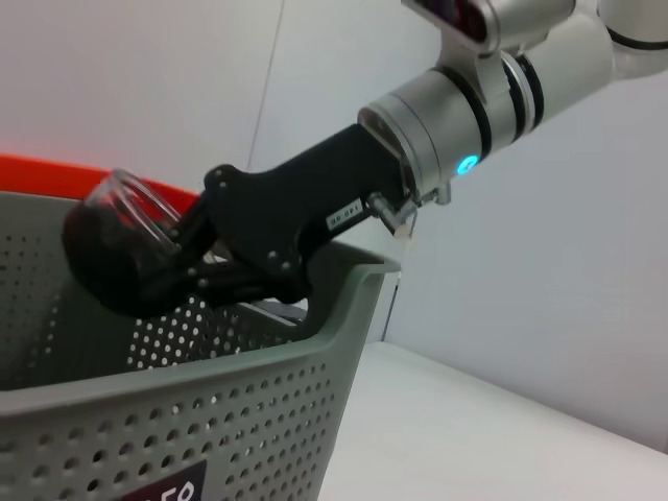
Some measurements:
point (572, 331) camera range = 84 centimetres
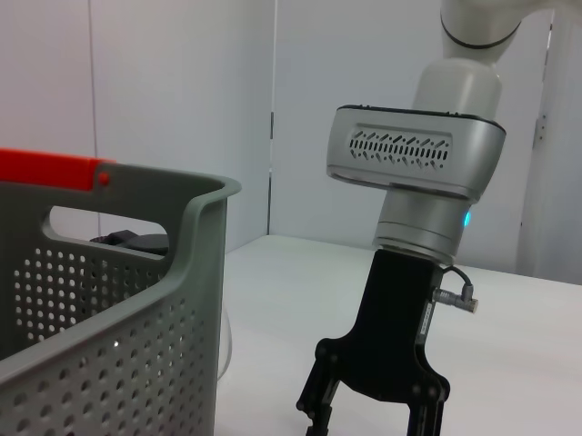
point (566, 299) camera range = 68 centimetres
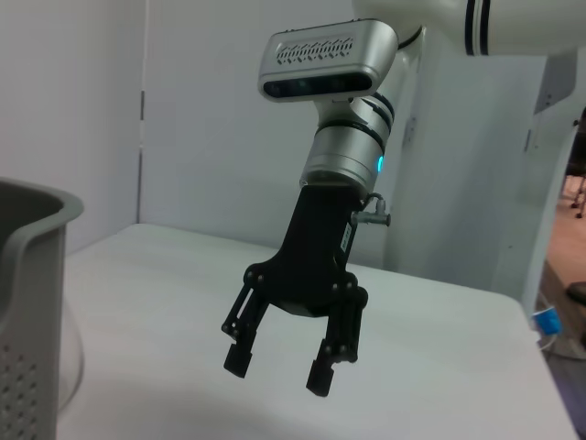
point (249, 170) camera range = 84 centimetres
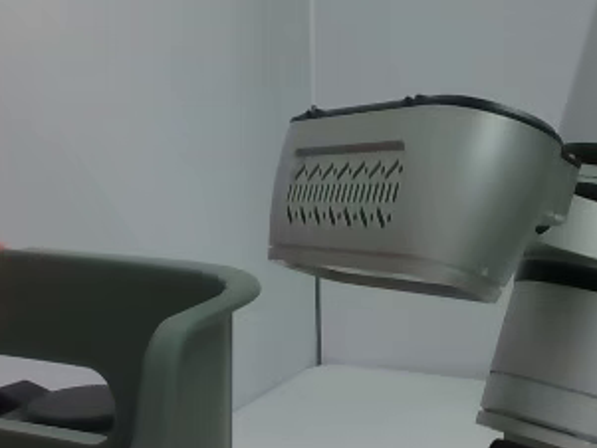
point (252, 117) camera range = 85 centimetres
